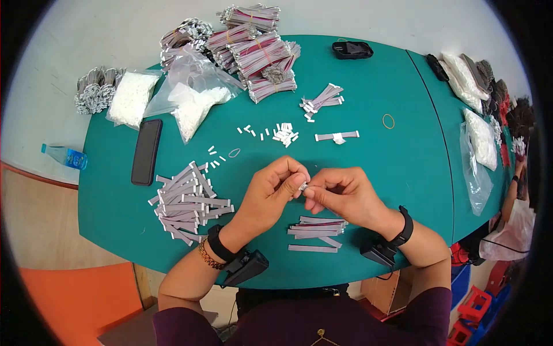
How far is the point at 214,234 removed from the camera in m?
0.229

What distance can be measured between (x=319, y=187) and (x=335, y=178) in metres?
0.024

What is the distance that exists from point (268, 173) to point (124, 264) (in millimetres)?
1272

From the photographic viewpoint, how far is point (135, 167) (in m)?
0.338

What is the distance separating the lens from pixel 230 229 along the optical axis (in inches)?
8.68

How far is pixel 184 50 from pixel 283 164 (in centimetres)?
28.8

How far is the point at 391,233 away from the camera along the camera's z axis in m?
0.198

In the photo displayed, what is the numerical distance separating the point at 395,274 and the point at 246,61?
0.966 metres

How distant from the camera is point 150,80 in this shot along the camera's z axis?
13.53 inches

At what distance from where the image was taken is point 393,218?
0.634 ft

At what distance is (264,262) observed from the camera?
222 mm

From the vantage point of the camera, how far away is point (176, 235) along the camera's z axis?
0.302m

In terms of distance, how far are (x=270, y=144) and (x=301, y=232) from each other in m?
0.166

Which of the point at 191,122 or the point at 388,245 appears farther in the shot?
the point at 191,122

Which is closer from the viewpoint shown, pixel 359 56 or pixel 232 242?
pixel 232 242

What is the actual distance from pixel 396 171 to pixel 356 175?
0.169m

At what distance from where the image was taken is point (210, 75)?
301 millimetres

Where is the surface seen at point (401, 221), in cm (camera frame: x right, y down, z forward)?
(18.8, 7.6, 19.4)

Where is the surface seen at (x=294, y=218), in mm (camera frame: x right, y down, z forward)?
(42, 86, 290)

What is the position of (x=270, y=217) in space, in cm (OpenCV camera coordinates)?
(0.0, 6.0, 21.4)

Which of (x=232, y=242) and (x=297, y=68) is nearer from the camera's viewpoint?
(x=232, y=242)
